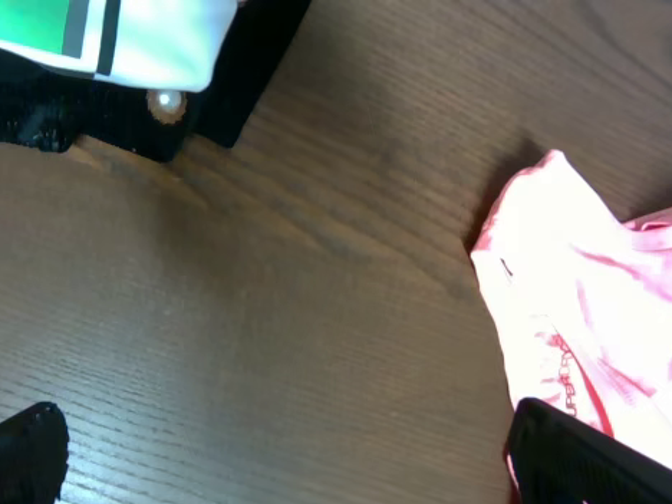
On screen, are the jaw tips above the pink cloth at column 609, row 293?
No.

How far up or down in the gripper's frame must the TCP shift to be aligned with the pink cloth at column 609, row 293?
Down: 9.2 cm.

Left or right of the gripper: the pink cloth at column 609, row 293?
Right.

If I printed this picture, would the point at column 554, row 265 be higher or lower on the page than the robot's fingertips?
Higher.

